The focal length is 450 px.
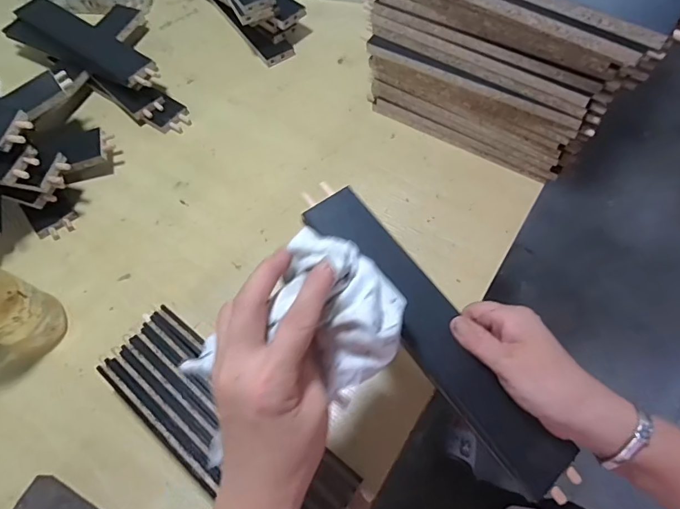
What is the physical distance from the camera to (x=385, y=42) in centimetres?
57.4

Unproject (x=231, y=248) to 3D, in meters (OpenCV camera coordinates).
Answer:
(-0.146, -0.009, 0.604)

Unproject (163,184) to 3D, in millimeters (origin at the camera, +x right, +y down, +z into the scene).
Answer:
(-259, -104, 655)

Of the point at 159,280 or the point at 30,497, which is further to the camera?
the point at 159,280

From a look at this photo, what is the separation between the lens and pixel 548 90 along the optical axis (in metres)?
0.498

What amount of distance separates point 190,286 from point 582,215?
151.0cm

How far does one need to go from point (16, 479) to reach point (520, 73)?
28.35 inches

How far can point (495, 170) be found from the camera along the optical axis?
634 mm

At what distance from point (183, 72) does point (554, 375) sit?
2.419ft

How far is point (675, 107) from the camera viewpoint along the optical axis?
1.599 m

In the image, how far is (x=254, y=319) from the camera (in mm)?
277

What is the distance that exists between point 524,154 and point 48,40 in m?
0.762

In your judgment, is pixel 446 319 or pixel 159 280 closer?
pixel 446 319

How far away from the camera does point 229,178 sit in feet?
2.175

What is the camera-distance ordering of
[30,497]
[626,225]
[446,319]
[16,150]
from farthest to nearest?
[626,225] > [16,150] > [30,497] > [446,319]

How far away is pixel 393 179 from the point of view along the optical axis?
64.6 cm

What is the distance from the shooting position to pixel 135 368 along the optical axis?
487 mm

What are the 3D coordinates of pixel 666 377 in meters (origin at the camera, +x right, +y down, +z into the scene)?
(1.026, 0.386, 1.398)

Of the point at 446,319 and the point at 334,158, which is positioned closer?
the point at 446,319

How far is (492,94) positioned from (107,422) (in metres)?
0.592

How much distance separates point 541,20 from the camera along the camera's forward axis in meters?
0.432

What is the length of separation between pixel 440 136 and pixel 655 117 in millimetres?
1366

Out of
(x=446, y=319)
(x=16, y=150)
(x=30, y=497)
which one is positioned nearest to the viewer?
(x=446, y=319)
